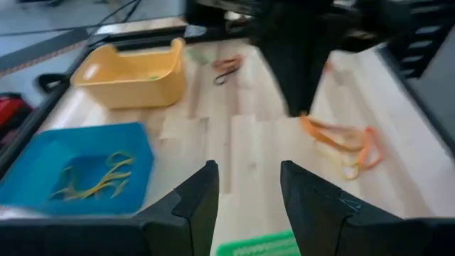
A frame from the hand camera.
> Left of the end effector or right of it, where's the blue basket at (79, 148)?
left
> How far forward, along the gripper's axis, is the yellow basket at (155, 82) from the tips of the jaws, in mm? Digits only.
313
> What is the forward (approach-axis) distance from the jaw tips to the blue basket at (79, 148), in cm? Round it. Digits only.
26
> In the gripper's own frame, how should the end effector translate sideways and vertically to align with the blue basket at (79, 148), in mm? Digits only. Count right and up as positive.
[-271, -109]
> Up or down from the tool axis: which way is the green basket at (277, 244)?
down
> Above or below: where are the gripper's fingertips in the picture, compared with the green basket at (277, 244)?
Above
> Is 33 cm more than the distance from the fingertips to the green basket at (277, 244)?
Yep
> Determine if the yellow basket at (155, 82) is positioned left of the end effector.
Yep
